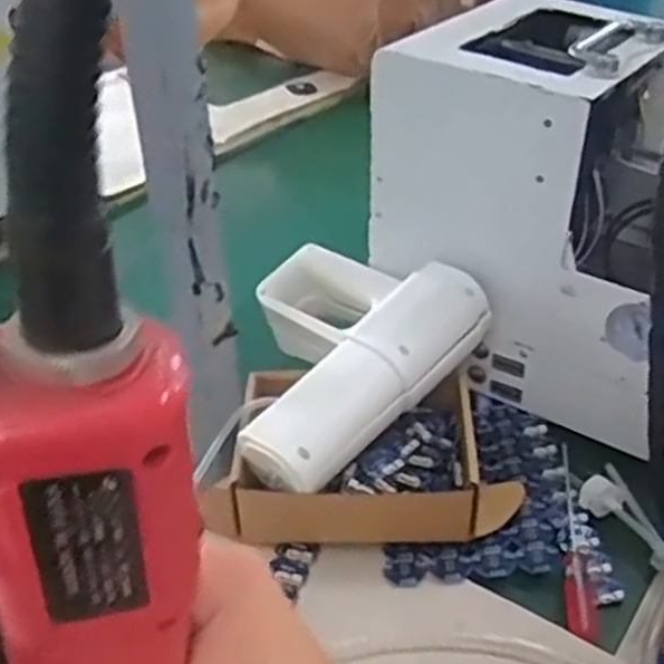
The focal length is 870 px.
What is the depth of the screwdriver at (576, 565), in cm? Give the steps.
Edges: (563, 444), (592, 643)
Real size parallel to the image plane ≈ 14.2 cm
Size in the image = sqrt((592 - 563)^2 + (643 - 444)^2) = 201 px
Distance = focal length * real size / size in the image = 870 * 14.2 / 201 = 61.5 cm
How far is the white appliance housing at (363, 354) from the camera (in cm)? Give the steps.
Edges: (242, 462), (459, 269)
Real size parallel to the image plane ≈ 21.3 cm
Size in the image = sqrt((459 - 242)^2 + (462 - 269)^2) = 290 px
Distance = focal length * real size / size in the image = 870 * 21.3 / 290 = 63.9 cm
